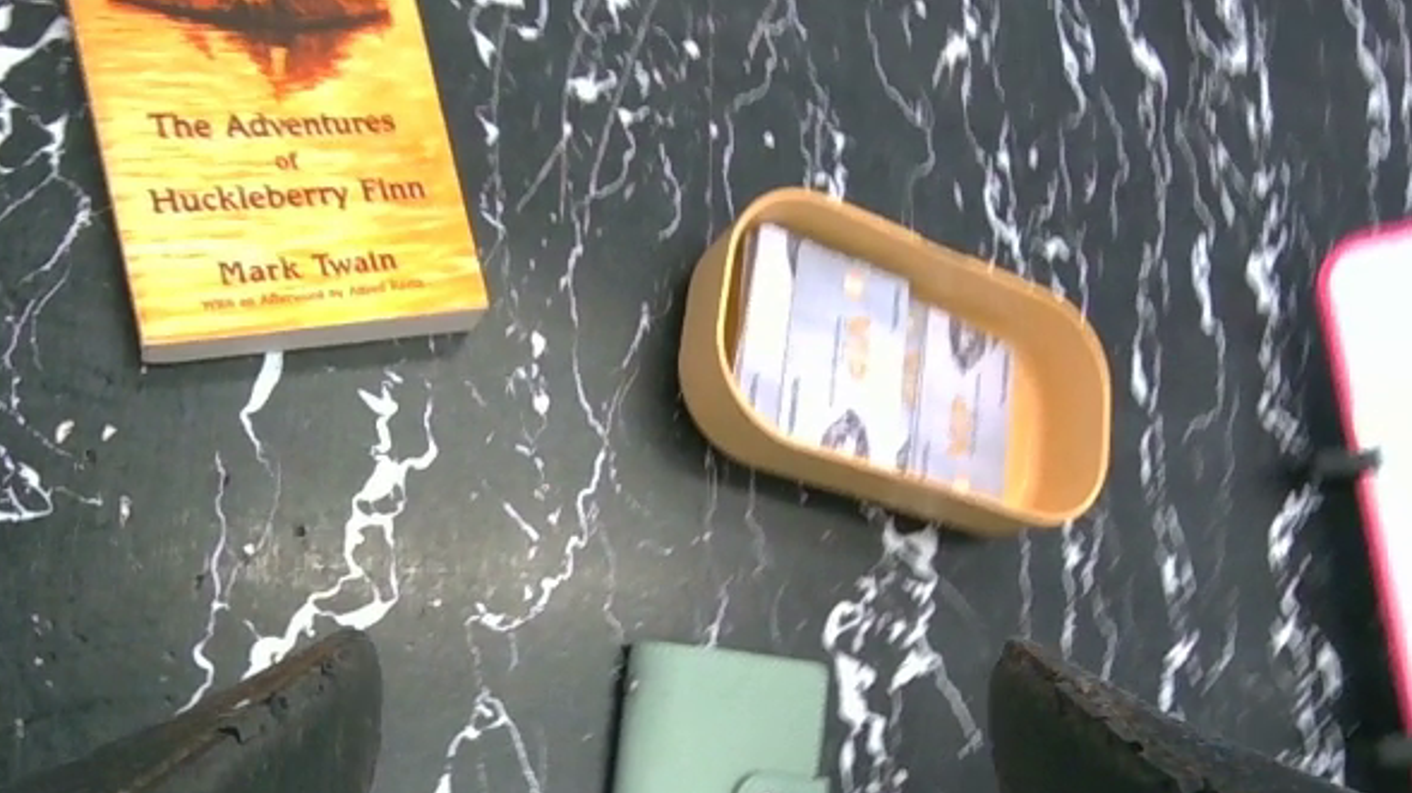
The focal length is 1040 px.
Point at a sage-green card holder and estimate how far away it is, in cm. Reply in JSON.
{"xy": [720, 789], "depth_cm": 36.4}
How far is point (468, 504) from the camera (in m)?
0.358
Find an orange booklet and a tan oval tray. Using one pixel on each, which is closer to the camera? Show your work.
Orange booklet: pixel (255, 53), depth ≈ 33.0 cm
Tan oval tray: pixel (1058, 437), depth ≈ 46.0 cm
Comparison: 33.0 < 46.0
Closer to the camera: orange booklet
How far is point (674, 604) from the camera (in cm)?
38.7
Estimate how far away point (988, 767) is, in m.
0.441
